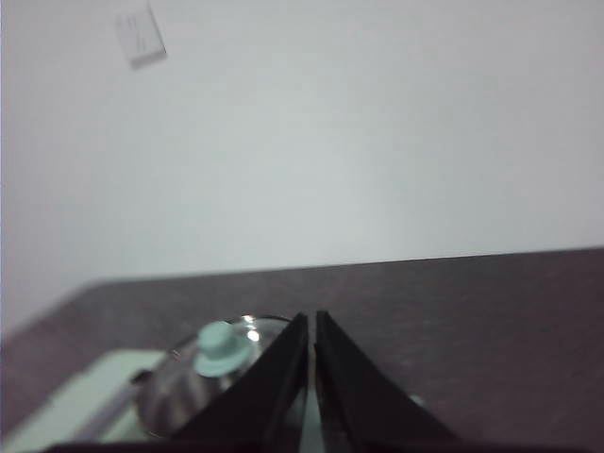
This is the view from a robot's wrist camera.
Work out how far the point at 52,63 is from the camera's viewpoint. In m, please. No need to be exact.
The point at 52,63 sits about 0.89 m away.
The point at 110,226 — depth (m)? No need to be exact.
I'd estimate 1.00 m.
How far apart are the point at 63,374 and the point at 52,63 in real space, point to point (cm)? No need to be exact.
Somewhere around 62 cm.
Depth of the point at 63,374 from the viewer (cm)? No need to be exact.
It's about 70 cm away.
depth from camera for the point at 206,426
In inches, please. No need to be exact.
The depth is 3 in.
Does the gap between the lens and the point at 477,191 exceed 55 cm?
yes
